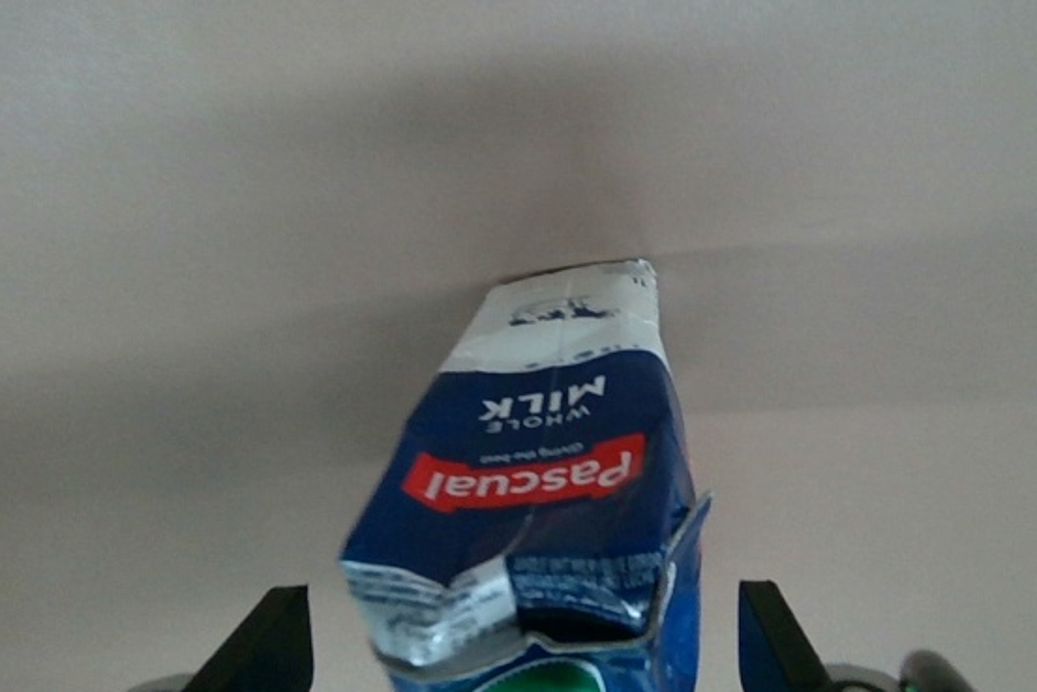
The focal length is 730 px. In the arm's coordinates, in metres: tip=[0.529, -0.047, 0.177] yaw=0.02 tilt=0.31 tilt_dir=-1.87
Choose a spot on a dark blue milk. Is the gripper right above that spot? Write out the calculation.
Dark blue milk: pixel (533, 499)
Where the gripper would land: (524, 595)
Gap right in the picture ≈ 0.002 m
Gap up in the picture ≈ 0.025 m
Picture right, in the arm's axes = (cos(yaw), sin(yaw)) = (cos(0.02), sin(0.02)) = (1.000, 0.020)
Picture up, in the arm's axes = (-sin(yaw), cos(yaw)) = (-0.020, 1.000)
Move = gap right * picture right + gap up * picture up = 0.002 * (1.000, 0.020) + 0.025 * (-0.020, 1.000) = (0.002, 0.025) m
Target = tip + move = (0.529, -0.047) + (0.002, 0.025) = (0.531, -0.022) m
Length of the move = sqrt(0.002^2 + 0.025^2) = 0.025 m
Lined up (within 0.02 m)? 0.025 >= 0.02, so no
